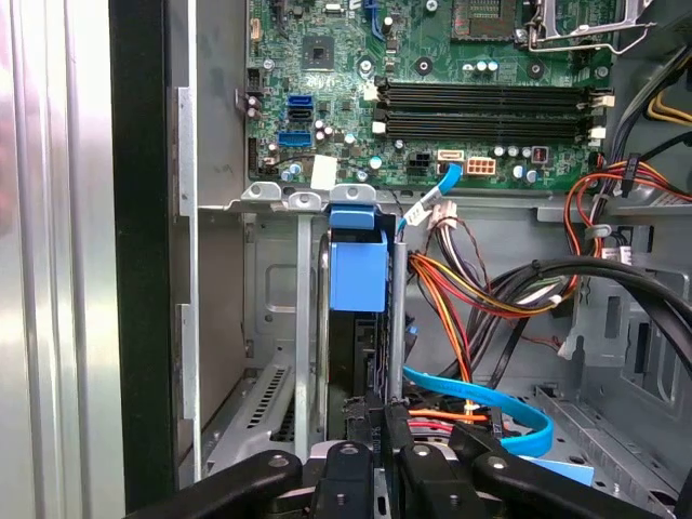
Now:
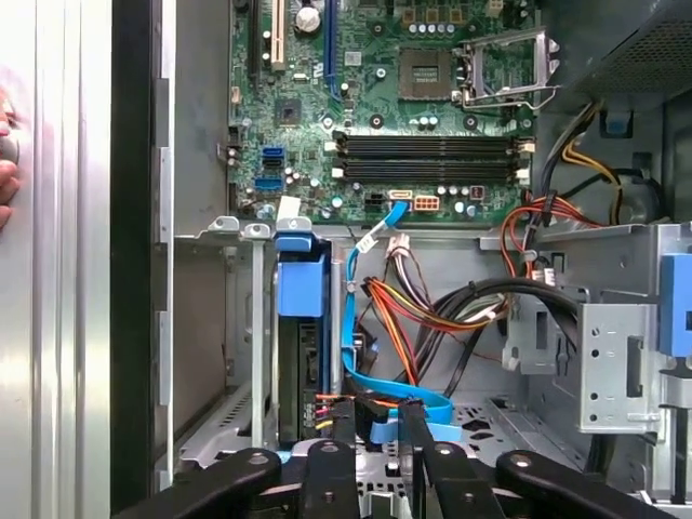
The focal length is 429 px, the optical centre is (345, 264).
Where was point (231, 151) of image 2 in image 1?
[252, 100]
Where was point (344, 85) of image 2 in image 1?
[387, 20]
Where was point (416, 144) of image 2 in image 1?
[471, 94]
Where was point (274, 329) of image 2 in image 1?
[322, 321]
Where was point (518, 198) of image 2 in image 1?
[585, 162]
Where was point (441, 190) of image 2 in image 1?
[499, 151]
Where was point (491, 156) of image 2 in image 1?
[557, 111]
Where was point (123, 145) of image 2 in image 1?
[129, 83]
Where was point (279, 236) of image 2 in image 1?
[333, 208]
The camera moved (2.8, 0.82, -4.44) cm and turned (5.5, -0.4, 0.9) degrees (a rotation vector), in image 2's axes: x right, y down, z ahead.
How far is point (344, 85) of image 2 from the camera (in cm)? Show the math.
In image 1: (387, 20)
Lens distortion: small
With the camera's turn undone = (387, 20) rotated by (-5.5, 0.4, -0.9) degrees = (385, 71)
Parallax in x = 385 − 344 = 41 px
Pixels from centre = 385 − 345 = 40 px
Depth = (focal length × move right − pixels from centre × move ahead) / parallax = (429 × 2.8 − 40 × (-4.44)) / 41 = (1201.2 − (-177.6)) / 41 = 1378.8 / 41 = 33.6 cm
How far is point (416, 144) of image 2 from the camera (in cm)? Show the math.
In image 1: (471, 94)
Lens distortion: small
With the camera's turn undone = (471, 94) rotated by (-5.5, 0.4, -0.9) degrees = (468, 138)
Parallax in x = 468 − 416 = 52 px
Pixels from centre = 468 − 345 = 123 px
Depth = (focal length × move right − pixels from centre × move ahead) / parallax = (429 × 2.8 − 123 × (-4.44)) / 52 = (1201.2 − (-546.12)) / 52 = 1747.32 / 52 = 33.6 cm
